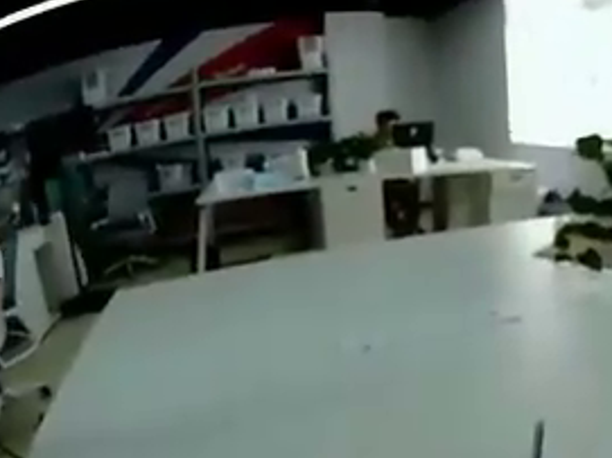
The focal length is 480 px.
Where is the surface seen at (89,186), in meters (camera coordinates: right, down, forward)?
(-2.370, -0.555, 4.852)

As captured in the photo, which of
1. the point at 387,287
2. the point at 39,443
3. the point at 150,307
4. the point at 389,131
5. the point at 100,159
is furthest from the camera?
the point at 100,159

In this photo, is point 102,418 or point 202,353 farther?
point 202,353

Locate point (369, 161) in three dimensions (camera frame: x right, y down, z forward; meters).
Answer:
(0.434, -0.485, 3.362)

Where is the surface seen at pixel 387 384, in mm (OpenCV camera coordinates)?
(93, 181, 530)

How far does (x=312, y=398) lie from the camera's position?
526 millimetres

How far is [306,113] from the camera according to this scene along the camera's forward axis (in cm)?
515.3

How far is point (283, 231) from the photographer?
16.181 ft

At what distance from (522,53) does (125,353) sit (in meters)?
4.135

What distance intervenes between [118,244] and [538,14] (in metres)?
4.240

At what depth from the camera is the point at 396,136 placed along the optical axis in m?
3.685

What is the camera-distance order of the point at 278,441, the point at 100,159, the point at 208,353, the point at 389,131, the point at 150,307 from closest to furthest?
the point at 278,441
the point at 208,353
the point at 150,307
the point at 389,131
the point at 100,159

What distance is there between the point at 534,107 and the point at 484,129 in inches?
33.21

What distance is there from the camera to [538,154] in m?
3.720

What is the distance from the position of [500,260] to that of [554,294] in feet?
0.744

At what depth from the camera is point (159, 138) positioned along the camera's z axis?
4967 millimetres

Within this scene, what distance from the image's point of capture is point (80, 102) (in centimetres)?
489.5

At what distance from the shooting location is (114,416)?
21.47 inches

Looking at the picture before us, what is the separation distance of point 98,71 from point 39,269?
2590 mm

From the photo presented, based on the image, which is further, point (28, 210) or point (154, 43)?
point (154, 43)

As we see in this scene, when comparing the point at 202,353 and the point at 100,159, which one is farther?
the point at 100,159

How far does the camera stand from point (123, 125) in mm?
4965

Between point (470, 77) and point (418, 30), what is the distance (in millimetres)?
1094
